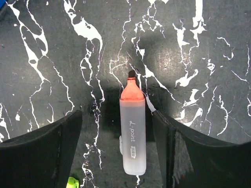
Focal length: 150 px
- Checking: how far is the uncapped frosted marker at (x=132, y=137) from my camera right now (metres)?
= 0.146
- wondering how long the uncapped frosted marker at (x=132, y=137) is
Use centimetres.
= 10.3
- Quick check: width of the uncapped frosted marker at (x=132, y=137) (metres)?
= 0.023
